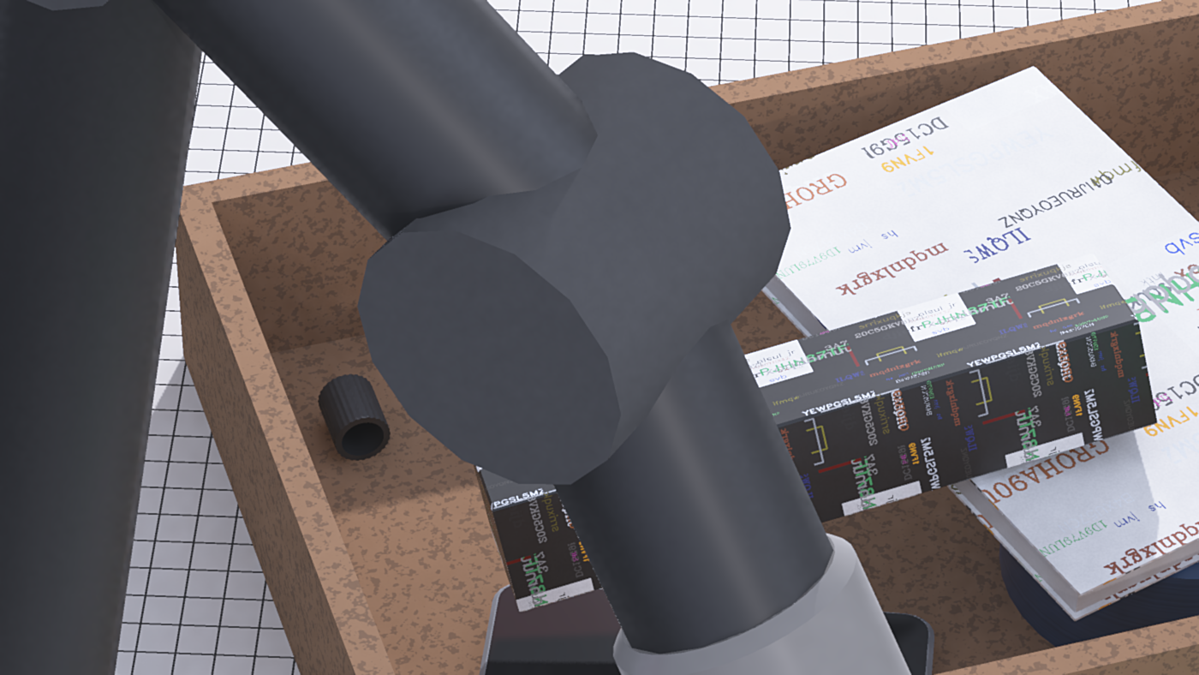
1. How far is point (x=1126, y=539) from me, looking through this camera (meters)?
1.40
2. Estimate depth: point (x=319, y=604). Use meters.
1.38
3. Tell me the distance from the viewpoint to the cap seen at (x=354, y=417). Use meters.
1.50
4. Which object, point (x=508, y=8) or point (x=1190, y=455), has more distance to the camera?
point (x=508, y=8)
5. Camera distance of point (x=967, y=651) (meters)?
1.45
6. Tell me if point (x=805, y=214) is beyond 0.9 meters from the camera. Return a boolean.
true
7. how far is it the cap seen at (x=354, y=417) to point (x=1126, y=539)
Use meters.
0.27
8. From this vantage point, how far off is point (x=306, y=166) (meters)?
1.52
